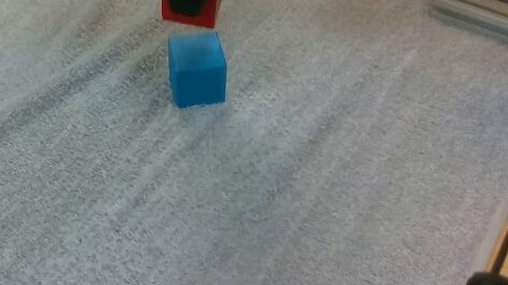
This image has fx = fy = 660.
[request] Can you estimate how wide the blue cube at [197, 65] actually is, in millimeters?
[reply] Maybe 40 millimeters.
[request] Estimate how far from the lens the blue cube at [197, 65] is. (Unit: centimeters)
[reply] I'd say 45.5 centimeters.
